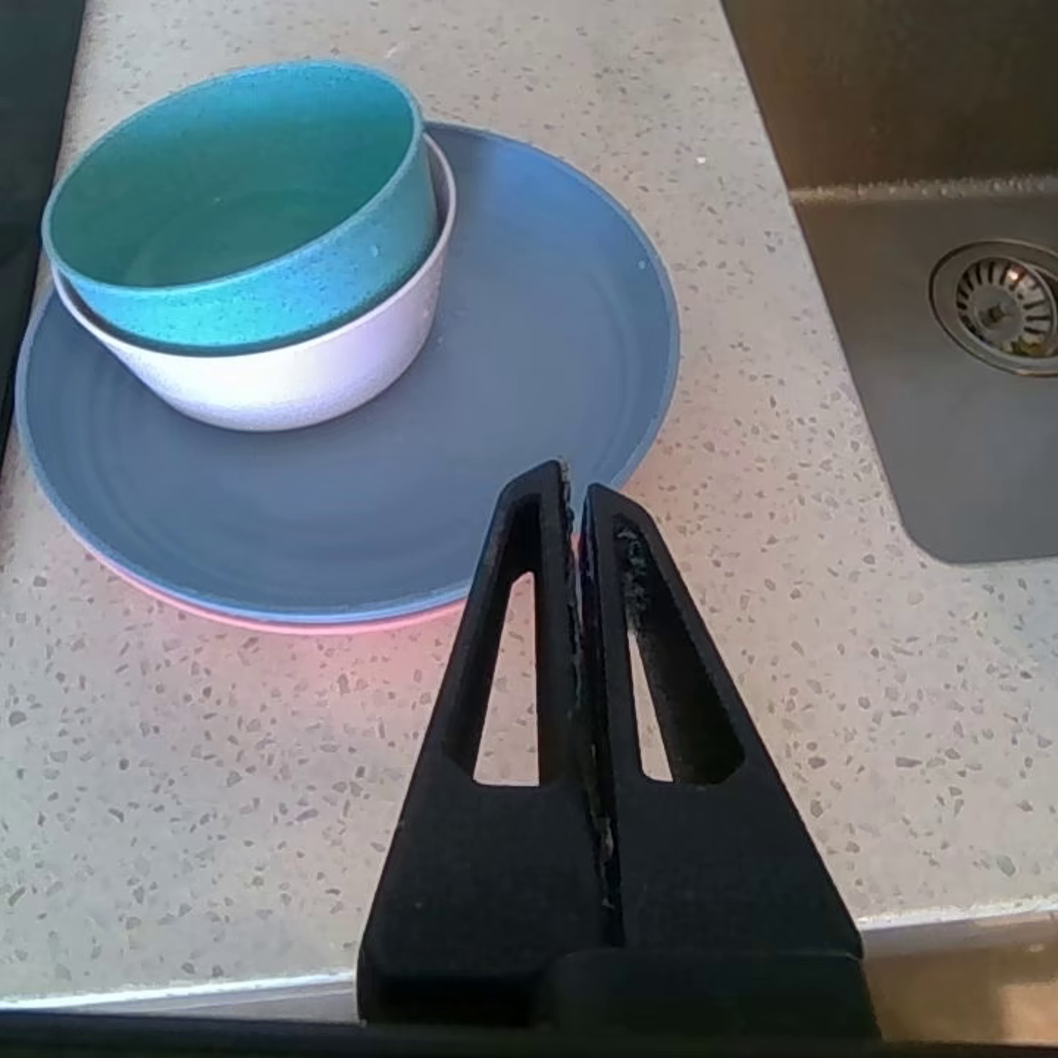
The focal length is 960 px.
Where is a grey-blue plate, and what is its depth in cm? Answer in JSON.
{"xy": [303, 526], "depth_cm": 29.2}
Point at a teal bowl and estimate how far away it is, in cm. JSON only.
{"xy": [238, 225], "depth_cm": 33.1}
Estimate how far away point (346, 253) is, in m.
0.26
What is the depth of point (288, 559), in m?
0.28
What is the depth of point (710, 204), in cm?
37.1
